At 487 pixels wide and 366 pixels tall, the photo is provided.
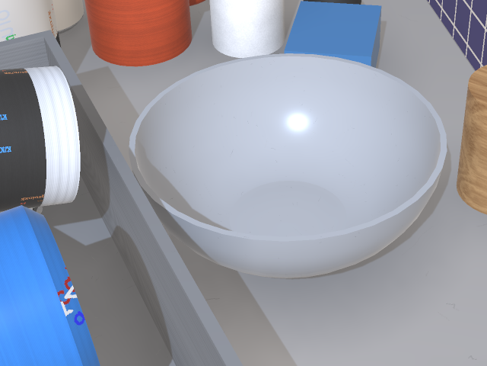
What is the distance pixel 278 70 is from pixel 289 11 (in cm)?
16.6

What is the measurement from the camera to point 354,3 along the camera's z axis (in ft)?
2.155

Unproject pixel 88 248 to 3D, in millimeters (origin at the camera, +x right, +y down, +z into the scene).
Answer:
(-80, 34, 509)

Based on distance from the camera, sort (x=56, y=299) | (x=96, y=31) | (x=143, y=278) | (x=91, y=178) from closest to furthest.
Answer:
1. (x=56, y=299)
2. (x=143, y=278)
3. (x=91, y=178)
4. (x=96, y=31)

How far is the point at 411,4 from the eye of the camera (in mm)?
704

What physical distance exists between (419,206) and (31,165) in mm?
176

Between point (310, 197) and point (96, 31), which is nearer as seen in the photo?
point (310, 197)

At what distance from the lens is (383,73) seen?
52.8cm

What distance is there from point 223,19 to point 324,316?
0.822 ft

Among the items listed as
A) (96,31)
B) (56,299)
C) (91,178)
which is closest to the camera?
(56,299)

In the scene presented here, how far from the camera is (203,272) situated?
19.52 inches

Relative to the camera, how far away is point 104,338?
1.507 feet

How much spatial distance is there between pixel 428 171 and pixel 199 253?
122 mm

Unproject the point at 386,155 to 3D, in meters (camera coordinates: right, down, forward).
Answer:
(0.077, -0.015, 0.530)

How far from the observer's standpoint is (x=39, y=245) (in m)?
0.337

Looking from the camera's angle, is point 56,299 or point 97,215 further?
point 97,215

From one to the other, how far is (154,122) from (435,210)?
15.8 centimetres

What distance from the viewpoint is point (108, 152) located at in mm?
453

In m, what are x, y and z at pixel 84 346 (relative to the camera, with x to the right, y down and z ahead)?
(-0.054, 0.056, 0.336)

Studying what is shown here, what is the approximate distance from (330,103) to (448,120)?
84 millimetres

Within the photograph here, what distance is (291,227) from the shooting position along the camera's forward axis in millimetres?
514

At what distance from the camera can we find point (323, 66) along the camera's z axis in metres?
0.545
